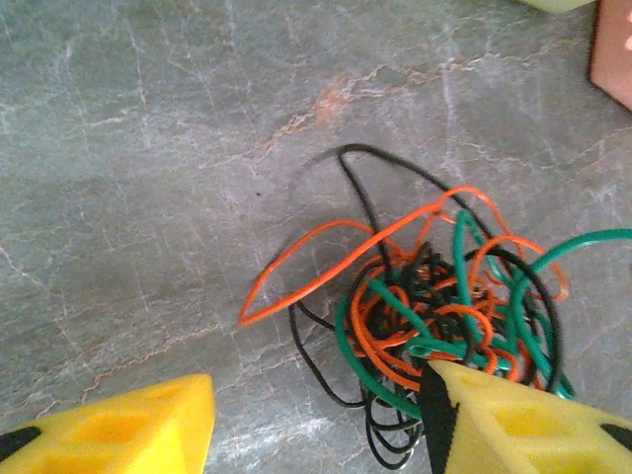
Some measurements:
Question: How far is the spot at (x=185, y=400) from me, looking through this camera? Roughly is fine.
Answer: 7 cm

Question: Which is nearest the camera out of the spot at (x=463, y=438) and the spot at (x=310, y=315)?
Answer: the spot at (x=463, y=438)

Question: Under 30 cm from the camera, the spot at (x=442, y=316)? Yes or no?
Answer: yes

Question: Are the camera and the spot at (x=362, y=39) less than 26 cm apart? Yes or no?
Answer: yes

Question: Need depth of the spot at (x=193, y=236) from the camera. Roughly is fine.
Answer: 12 cm

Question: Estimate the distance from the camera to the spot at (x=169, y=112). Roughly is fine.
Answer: 11 cm

